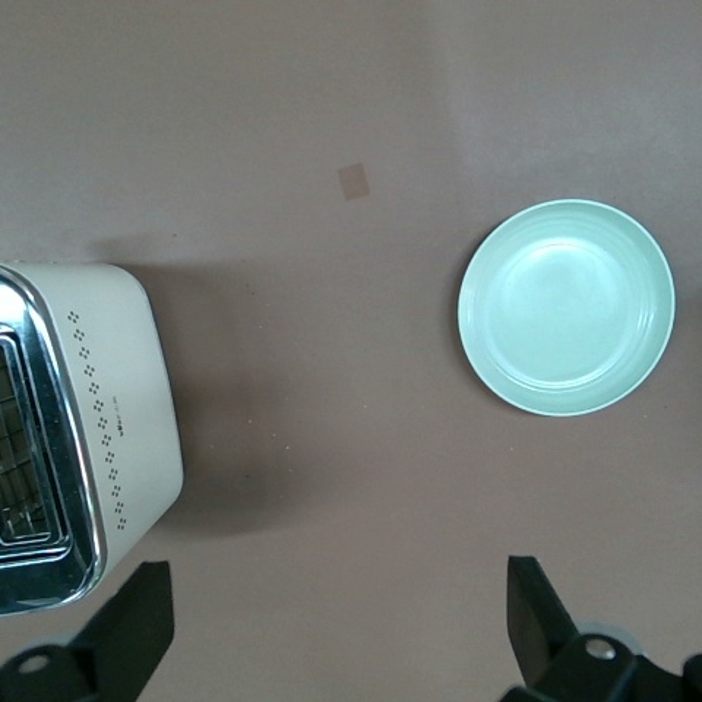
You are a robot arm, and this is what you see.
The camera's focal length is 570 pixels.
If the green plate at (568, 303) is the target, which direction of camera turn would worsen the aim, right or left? left
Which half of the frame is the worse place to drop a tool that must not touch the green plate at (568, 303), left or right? right
